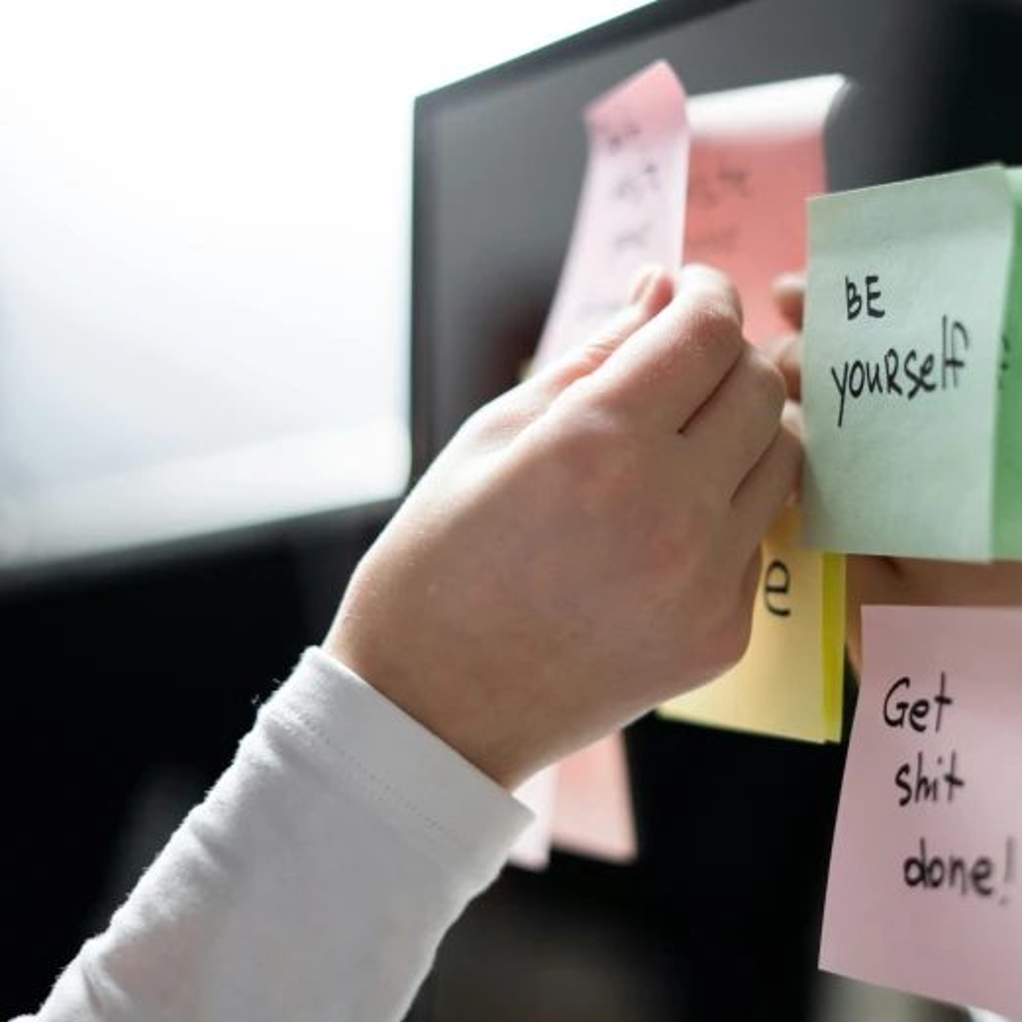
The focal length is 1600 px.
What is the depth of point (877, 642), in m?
0.333
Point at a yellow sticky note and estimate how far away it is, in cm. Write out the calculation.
Position in the image: (783, 650)
Edges: (760, 732), (799, 511)
Size in the image = √((799 − 760)² + (732 − 511)²) = 224 px
Actual size ≈ 5.0 cm
Depth = focal length × actual size ÷ size in the image = 1600 × 5.0 ÷ 224 = 35.7 cm
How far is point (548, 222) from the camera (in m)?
0.444
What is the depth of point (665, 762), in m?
0.422
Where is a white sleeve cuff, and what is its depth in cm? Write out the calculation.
Position in the image: (399, 769)
Edges: (289, 677), (505, 856)
Size in the image = √((505 − 289)² + (856 − 677)²) = 281 px
Actual size ≈ 6.0 cm
Depth = focal length × actual size ÷ size in the image = 1600 × 6.0 ÷ 281 = 34.2 cm
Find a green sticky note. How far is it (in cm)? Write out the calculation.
Position in the image: (924, 371)
Edges: (924, 556), (928, 179)
Size in the image = √((928 − 924)² + (556 − 179)²) = 377 px
Actual size ≈ 7.4 cm
Depth = focal length × actual size ÷ size in the image = 1600 × 7.4 ÷ 377 = 31.4 cm
